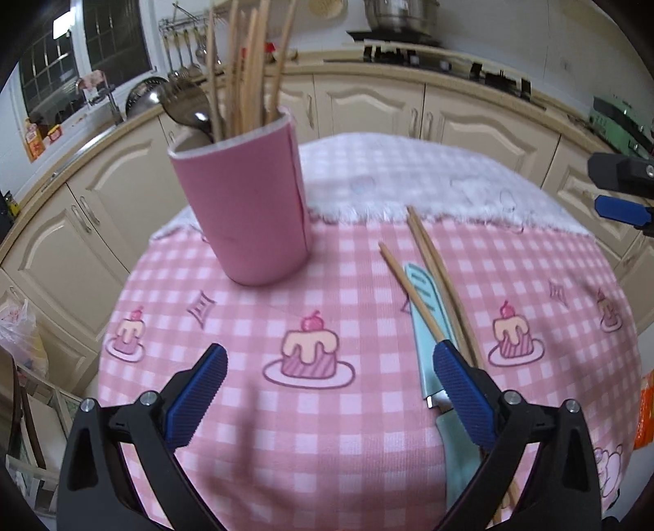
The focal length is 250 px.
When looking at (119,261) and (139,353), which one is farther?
(119,261)

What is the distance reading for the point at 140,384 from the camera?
133 mm

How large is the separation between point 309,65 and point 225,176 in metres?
0.858

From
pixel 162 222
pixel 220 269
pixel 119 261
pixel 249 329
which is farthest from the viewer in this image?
pixel 162 222

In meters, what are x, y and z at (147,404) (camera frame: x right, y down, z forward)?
(-0.061, 0.043, 0.059)

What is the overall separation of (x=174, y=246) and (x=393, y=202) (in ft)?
0.728

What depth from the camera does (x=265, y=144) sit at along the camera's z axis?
0.112 m

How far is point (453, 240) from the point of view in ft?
0.654

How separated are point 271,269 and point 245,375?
7.5 cm

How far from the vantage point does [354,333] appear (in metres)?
0.156

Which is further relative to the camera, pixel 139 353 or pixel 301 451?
pixel 139 353

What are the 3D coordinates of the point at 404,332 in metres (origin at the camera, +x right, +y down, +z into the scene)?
(0.048, 0.038, 0.154)

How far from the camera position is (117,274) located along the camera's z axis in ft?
2.539

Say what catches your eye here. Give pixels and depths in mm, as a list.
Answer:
- pink cup [245,208]: 133 mm
- pink checked tablecloth [327,429]: 120 mm
- light blue knife [422,328]: 150 mm
- metal spoon [188,110]: 127 mm

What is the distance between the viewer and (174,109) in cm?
12.0

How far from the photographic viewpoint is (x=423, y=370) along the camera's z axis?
0.441 feet

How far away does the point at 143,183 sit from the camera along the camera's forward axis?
0.727 metres

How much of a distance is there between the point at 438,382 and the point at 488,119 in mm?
694
